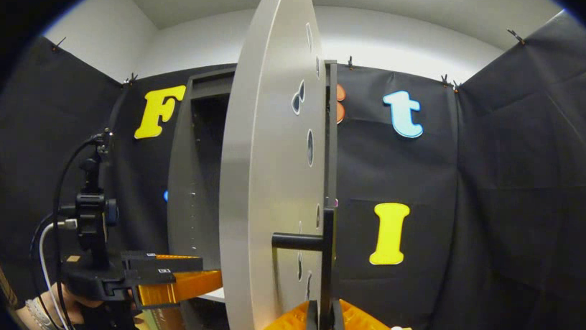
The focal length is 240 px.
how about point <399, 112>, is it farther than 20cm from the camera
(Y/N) Y
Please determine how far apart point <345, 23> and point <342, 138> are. about 40.2cm
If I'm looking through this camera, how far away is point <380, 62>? about 42.8cm
